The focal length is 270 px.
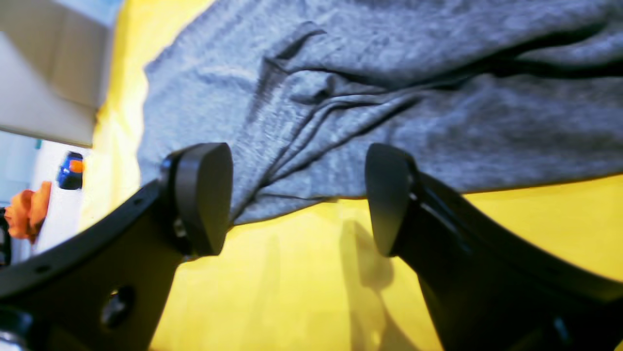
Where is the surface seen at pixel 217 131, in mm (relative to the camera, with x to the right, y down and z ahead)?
(-105, -50, 304)

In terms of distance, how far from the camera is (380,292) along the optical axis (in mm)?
167

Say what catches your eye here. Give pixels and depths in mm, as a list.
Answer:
- shirt (389, 87): 177 mm

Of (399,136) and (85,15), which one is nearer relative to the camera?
(399,136)

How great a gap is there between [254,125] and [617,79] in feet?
0.75

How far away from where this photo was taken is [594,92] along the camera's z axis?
4.75 inches

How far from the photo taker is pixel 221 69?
0.31m

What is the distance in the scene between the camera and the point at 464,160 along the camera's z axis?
0.15 meters

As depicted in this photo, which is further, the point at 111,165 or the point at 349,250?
the point at 111,165

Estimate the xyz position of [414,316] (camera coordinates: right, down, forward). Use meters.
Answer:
(0.060, 0.081, 0.153)

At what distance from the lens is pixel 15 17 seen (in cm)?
50.3

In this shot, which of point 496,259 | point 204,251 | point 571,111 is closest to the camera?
point 496,259

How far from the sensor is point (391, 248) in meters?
0.09

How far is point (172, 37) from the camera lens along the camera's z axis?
1.421ft

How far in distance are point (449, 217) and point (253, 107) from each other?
0.724 ft

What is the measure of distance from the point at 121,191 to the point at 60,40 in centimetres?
40.4

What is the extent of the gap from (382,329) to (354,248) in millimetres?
50

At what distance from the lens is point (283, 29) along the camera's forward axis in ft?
0.89
